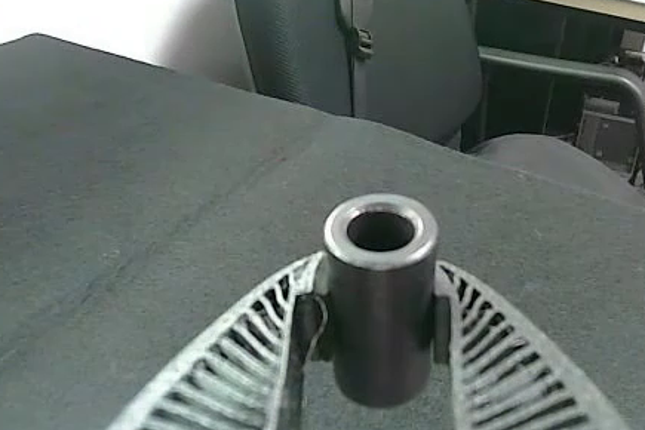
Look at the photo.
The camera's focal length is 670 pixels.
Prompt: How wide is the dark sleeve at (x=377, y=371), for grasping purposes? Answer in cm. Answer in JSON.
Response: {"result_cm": 2.0}

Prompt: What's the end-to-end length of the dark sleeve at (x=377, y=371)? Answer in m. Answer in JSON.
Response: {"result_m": 0.042}

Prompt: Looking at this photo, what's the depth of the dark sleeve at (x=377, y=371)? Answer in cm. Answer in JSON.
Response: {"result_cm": 12.4}

